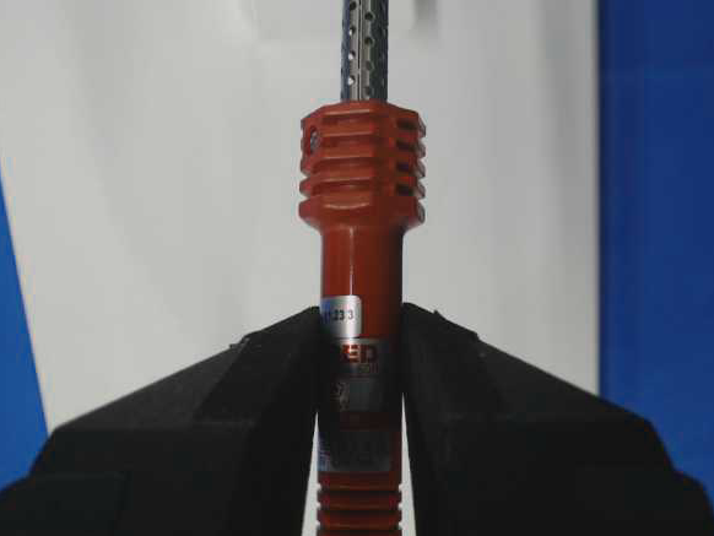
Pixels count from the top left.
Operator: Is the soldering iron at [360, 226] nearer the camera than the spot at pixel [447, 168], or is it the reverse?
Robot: The soldering iron at [360, 226].
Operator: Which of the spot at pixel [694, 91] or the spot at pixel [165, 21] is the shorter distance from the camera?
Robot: The spot at pixel [165, 21].
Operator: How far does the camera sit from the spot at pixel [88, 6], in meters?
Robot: 0.284 m.
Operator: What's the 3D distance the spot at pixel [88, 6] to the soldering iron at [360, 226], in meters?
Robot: 0.182 m.
